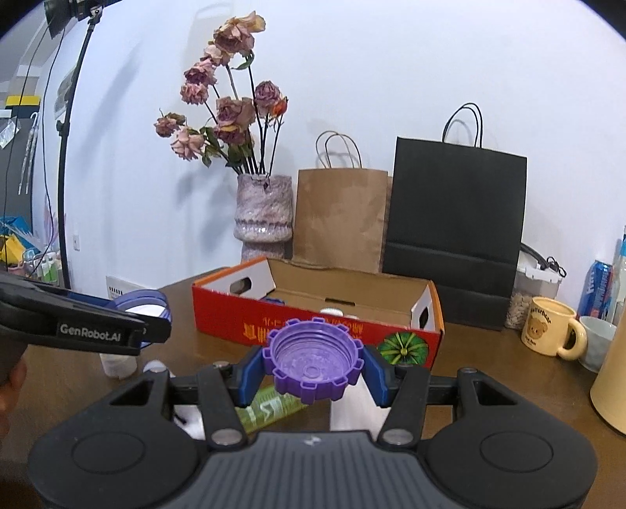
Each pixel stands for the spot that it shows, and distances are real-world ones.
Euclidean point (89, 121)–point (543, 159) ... 180 cm
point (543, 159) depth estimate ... 44 cm
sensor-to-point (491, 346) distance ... 40 cm
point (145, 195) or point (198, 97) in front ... Point (198, 97)
